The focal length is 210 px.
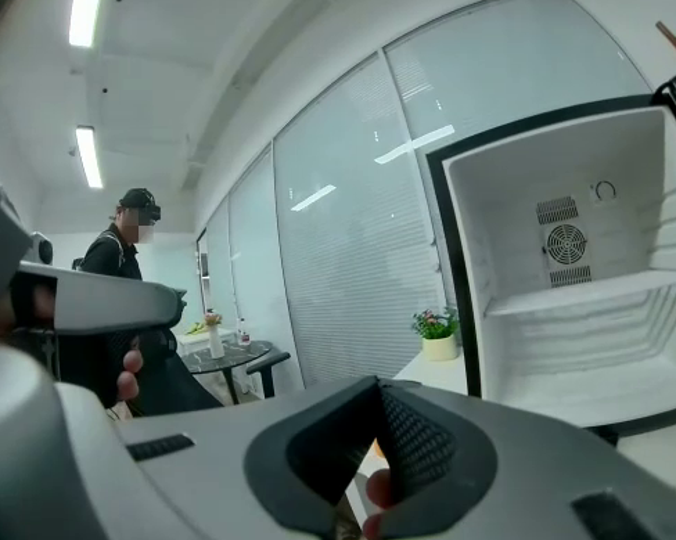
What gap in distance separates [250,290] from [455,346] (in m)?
1.83

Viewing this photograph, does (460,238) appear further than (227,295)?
No

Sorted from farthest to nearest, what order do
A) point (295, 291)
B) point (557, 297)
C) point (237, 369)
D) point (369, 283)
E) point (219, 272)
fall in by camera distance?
point (219, 272) → point (237, 369) → point (295, 291) → point (369, 283) → point (557, 297)

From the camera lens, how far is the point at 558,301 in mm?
201

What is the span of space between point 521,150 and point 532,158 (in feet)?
0.13

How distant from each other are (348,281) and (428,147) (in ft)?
2.44

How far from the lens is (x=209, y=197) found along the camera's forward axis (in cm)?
301.8

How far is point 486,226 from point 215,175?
3542mm

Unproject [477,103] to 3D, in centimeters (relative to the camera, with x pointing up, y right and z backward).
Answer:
(67.9, 52.1, -58.1)

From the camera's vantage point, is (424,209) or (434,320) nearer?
(434,320)

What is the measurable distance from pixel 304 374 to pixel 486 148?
5.234ft

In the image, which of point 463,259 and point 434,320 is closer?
point 463,259

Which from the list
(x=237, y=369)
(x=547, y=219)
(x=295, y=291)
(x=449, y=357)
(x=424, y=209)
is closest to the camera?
(x=547, y=219)

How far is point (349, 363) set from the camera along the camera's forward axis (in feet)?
3.65

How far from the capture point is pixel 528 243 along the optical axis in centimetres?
32.6

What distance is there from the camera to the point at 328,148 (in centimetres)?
116.6

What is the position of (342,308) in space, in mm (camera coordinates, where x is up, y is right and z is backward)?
(-207, 24, -1123)

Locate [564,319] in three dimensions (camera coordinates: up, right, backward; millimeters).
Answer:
(-102, 457, -270)

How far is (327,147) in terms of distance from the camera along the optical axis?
1.18 meters

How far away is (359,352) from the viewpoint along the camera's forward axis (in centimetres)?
105.7

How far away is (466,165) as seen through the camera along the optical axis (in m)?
0.25

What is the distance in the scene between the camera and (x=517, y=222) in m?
0.34

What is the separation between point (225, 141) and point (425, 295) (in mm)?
3317
